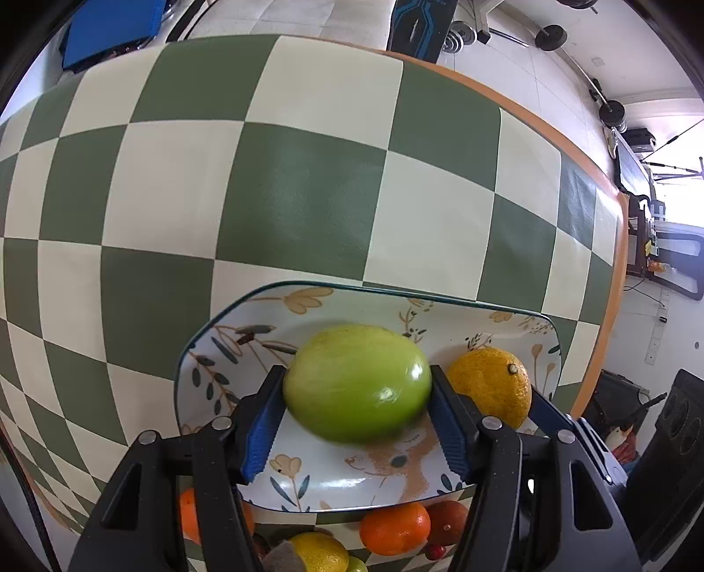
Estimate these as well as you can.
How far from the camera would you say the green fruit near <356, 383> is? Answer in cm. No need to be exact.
Around 9 centimetres.
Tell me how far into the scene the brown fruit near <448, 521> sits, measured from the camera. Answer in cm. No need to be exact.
Around 18 centimetres.
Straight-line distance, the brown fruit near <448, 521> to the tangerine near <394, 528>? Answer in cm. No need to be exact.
Around 7 centimetres.
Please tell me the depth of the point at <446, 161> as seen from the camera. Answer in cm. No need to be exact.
Around 14 centimetres.
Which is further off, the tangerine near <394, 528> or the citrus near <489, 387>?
The tangerine.
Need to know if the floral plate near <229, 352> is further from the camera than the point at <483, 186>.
No.
